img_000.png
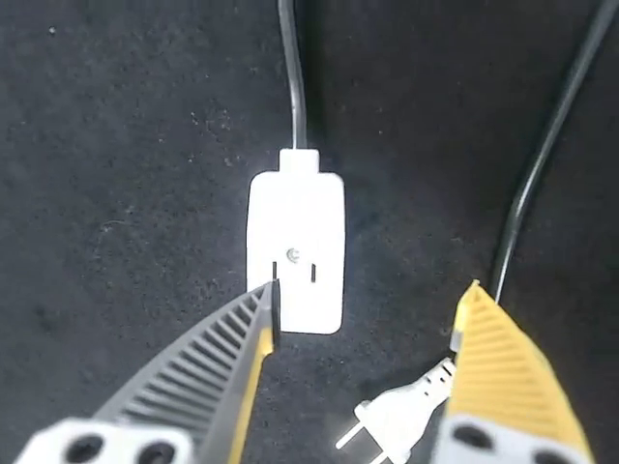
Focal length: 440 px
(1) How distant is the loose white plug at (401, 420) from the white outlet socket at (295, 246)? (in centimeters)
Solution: approx 7.5 cm
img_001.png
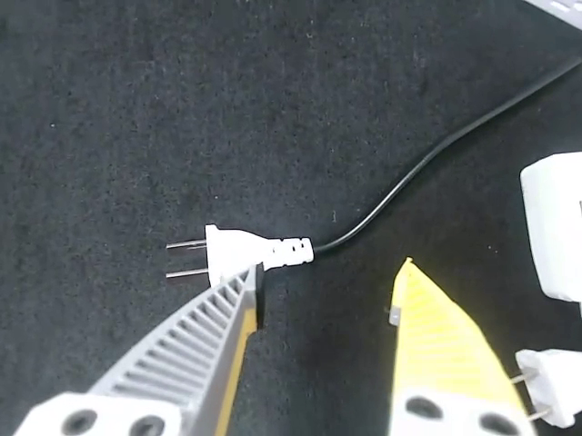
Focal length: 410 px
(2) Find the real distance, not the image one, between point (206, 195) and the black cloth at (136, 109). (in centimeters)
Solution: Straight line: 4.7 cm.
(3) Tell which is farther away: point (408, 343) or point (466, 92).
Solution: I think point (466, 92).
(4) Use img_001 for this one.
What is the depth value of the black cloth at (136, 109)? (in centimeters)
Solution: Around 17.0 cm.
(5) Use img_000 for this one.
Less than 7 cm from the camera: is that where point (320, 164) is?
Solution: Nope
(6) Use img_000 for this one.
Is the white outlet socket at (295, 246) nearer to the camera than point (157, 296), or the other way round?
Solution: The white outlet socket at (295, 246) is nearer.
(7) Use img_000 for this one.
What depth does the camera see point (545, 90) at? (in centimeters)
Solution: 12.8 cm or so.
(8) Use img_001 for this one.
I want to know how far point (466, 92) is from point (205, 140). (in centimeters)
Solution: Around 10.5 cm.
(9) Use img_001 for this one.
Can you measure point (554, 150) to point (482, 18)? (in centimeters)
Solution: It comes to 6.0 cm.
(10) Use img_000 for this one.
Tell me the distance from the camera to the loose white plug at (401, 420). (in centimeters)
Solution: Depth: 15.3 cm.
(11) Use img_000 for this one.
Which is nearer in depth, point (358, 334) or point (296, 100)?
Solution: Closer: point (296, 100)
